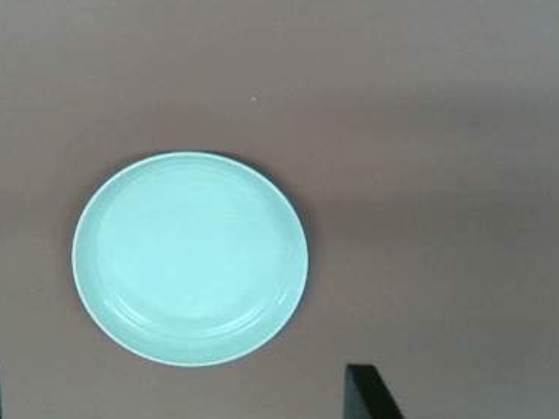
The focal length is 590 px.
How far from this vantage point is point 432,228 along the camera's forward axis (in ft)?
1.730

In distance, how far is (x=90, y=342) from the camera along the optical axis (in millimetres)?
544

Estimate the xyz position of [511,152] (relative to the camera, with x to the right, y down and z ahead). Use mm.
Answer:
(192, -48, 508)

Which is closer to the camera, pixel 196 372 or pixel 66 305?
pixel 66 305

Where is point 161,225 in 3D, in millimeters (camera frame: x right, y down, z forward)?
(-102, 14, 503)

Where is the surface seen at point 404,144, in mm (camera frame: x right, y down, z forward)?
(103, -54, 499)

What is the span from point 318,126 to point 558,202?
0.218 metres

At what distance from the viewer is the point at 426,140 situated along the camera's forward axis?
499 millimetres

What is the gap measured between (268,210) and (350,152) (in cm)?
8.4

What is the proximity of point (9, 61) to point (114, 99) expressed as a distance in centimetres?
9.0

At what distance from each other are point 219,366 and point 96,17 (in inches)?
13.13

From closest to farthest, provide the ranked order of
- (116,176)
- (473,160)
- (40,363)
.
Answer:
1. (116,176)
2. (473,160)
3. (40,363)

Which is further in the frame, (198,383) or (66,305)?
(198,383)

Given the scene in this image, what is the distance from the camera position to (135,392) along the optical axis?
1.859 ft

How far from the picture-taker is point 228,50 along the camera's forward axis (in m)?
0.459

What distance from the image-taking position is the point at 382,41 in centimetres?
46.7

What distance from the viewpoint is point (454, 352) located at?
1.882ft

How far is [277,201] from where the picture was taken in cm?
48.7

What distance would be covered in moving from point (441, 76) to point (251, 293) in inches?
9.58

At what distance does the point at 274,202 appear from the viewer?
49.3 cm

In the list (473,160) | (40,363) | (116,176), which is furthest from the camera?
(40,363)

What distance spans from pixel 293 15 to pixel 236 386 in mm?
344
